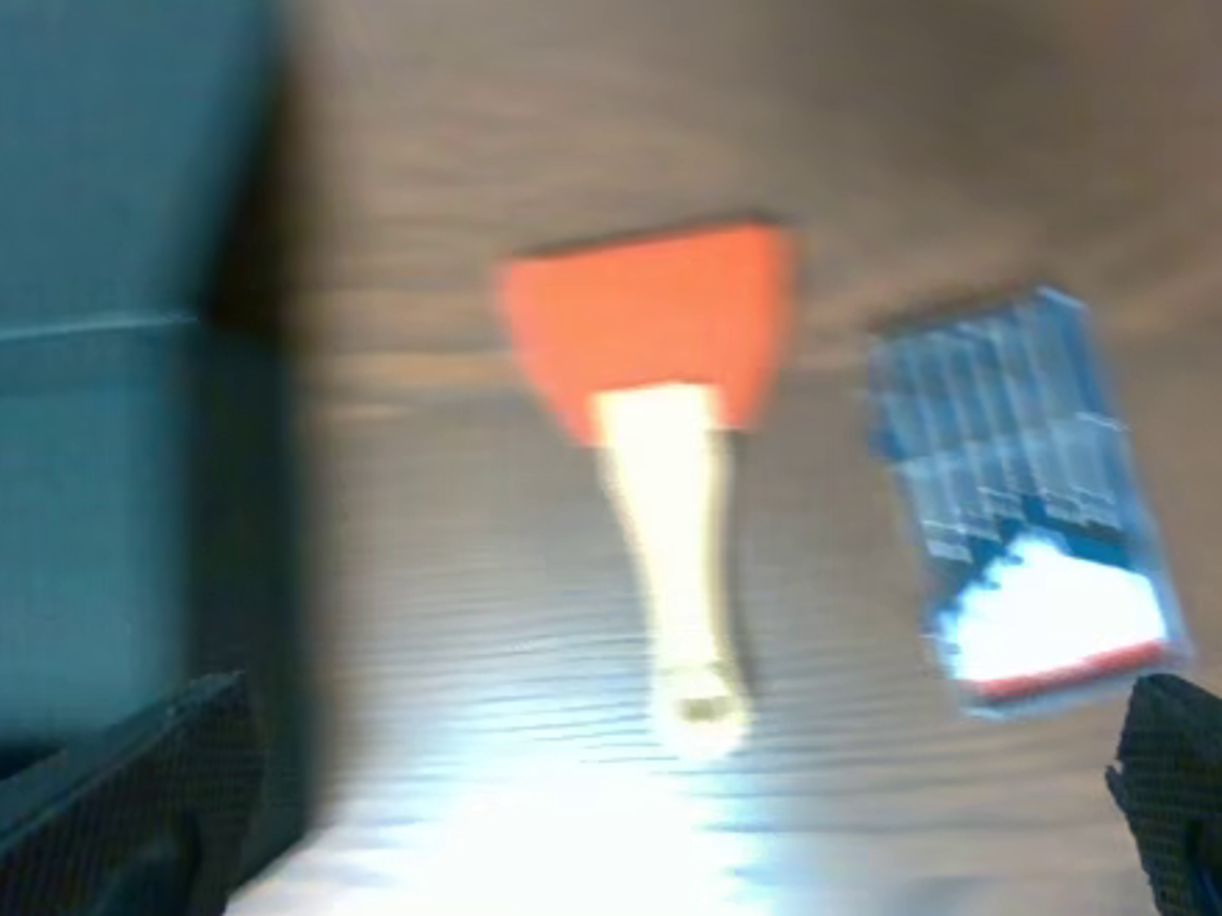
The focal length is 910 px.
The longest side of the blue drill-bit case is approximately 13.5 centimeters.
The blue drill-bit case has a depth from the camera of 30.4 centimeters.
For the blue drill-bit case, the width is 7.6 centimeters.
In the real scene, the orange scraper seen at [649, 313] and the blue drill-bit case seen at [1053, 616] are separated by 17.2 centimeters, point to point.
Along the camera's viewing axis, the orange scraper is 31.8 centimeters out.
